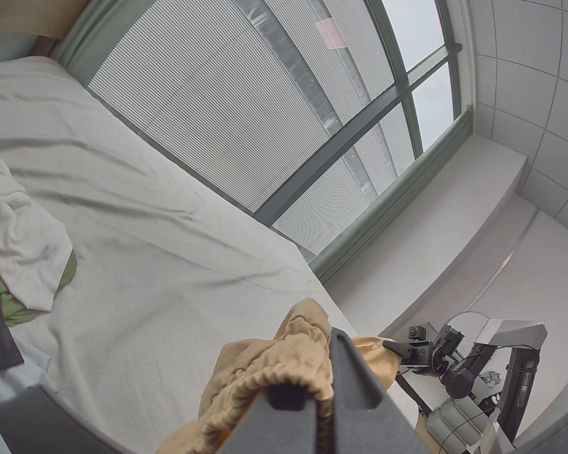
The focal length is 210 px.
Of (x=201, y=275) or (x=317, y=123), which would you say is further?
(x=317, y=123)

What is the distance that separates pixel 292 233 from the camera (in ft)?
5.673

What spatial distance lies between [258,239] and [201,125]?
2.364 feet

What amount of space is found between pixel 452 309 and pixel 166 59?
3336mm

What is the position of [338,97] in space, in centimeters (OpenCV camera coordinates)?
(35.7, -92.8, 127.7)

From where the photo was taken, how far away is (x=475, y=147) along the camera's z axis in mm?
1724

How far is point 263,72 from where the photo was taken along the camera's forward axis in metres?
1.020

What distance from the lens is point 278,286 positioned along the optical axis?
86.0cm

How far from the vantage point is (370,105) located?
138.3 centimetres

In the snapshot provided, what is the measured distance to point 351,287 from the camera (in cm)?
204.9

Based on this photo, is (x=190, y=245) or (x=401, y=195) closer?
(x=190, y=245)

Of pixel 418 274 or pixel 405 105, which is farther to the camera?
pixel 418 274

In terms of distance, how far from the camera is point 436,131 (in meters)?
1.750

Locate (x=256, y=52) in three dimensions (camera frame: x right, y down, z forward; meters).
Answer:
(-0.190, -0.957, 0.935)

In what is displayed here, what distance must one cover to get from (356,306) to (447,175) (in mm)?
1803

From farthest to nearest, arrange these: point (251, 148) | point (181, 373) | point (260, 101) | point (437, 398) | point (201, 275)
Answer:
point (437, 398) > point (251, 148) > point (260, 101) > point (201, 275) > point (181, 373)

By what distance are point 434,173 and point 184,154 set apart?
241.5cm

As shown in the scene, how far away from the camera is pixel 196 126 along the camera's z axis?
1062mm

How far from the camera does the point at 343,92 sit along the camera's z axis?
126.8 centimetres

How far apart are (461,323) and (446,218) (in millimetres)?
1281

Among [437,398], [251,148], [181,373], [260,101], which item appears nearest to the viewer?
[181,373]

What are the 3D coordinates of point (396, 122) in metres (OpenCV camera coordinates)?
(0.953, -0.922, 1.498)

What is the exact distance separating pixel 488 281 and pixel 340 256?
6.285 feet
